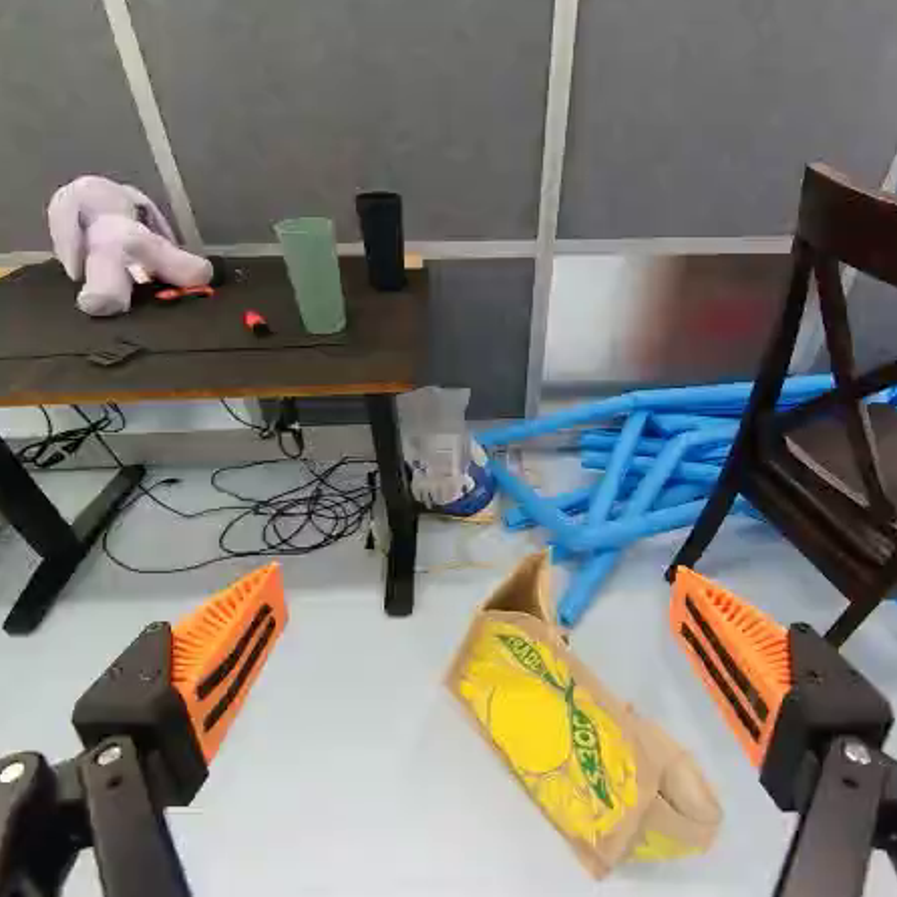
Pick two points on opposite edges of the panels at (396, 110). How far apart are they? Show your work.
Real size ≈ 77.5 cm
Endpoints: (161, 110), (544, 110)
Size in pixels = 544 − 161 = 383 px
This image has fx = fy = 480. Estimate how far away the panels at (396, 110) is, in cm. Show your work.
Distance from the camera = focal length × real size ÷ size in pixels = 480 × 77.5 ÷ 383 = 97.1 cm
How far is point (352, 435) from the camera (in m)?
1.53
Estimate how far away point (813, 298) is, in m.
1.32
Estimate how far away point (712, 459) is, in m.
1.38
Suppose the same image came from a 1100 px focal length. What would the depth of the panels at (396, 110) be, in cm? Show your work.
Distance from the camera = focal length × real size ÷ size in pixels = 1100 × 77.5 ÷ 383 = 222.6 cm
